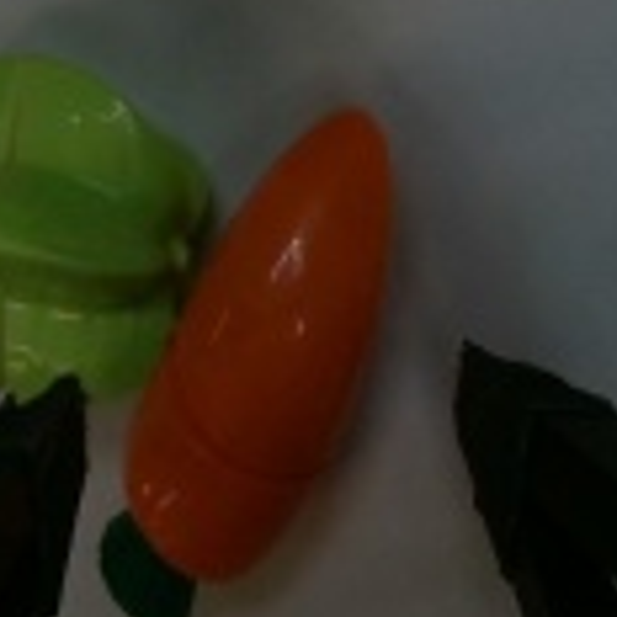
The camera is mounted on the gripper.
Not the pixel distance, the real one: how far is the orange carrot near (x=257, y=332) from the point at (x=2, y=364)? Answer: 53 mm
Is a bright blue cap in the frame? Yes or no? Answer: no
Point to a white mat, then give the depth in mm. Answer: (x=561, y=103), 162 mm
